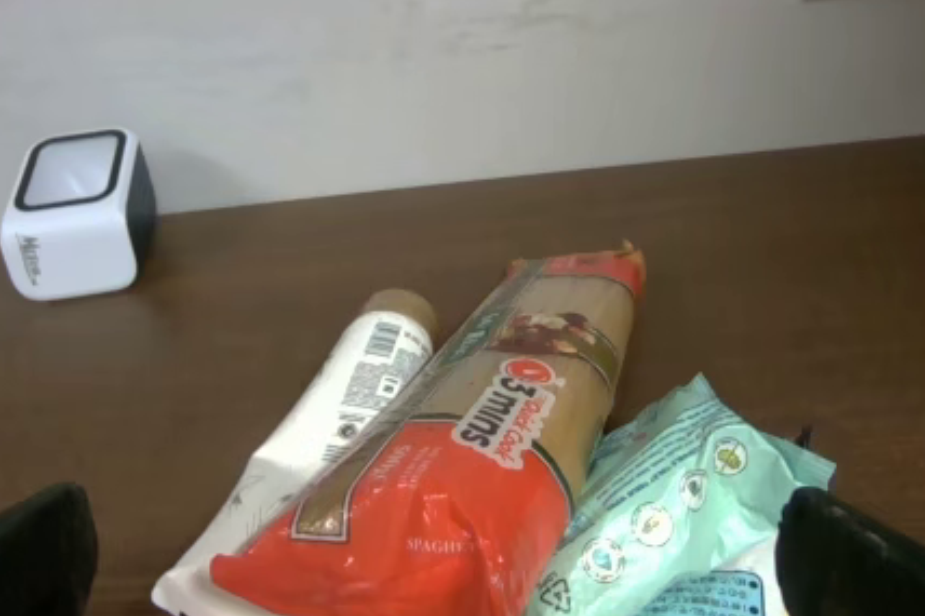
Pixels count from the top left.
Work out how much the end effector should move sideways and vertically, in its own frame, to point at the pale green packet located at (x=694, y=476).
Move 90 millimeters right and 96 millimeters down.
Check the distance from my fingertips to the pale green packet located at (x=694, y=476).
Estimated at 177 millimeters.
